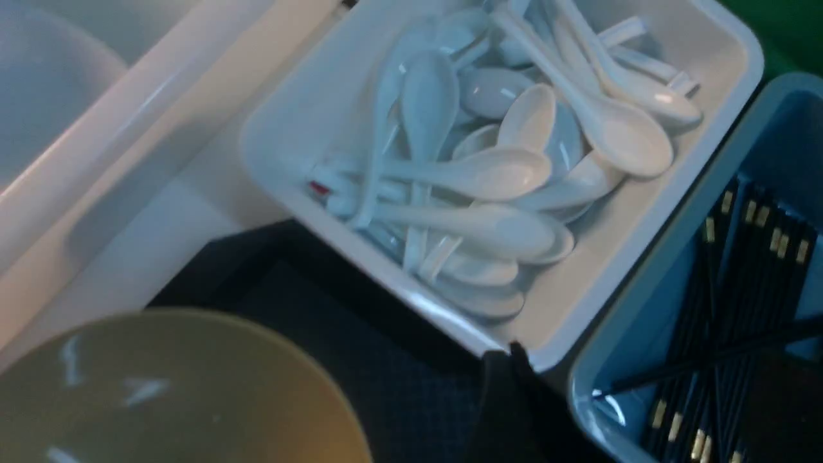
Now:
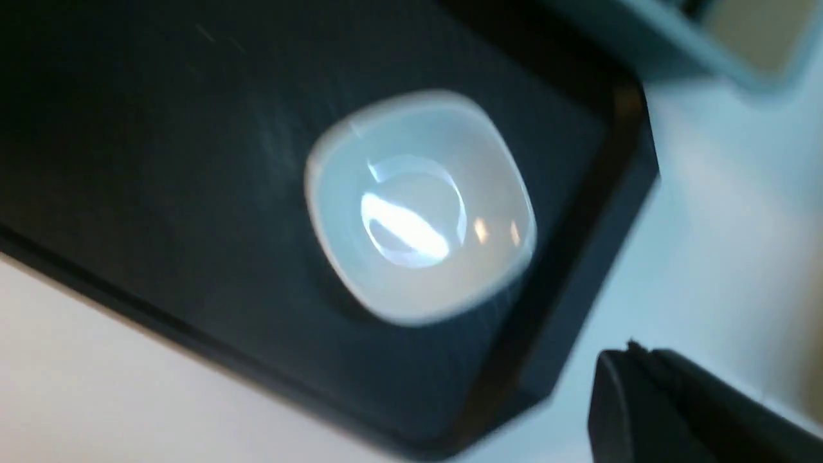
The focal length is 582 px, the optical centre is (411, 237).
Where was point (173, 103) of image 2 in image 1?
out of view
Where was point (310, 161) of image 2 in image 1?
out of view
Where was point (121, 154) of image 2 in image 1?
out of view
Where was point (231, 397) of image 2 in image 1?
out of view
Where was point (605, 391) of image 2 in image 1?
on the gripper
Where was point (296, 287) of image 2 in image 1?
out of view
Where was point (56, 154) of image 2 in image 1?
out of view
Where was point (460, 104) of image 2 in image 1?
out of view
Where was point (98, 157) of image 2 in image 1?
out of view
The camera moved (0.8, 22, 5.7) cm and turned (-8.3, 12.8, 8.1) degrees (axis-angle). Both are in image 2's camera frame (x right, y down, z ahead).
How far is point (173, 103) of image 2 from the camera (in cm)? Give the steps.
Match in image 1: out of view, so can't triangulate
Depth ≈ 32.2 cm
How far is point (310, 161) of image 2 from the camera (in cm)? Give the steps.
Match in image 1: out of view, so can't triangulate
Depth ≈ 34.3 cm
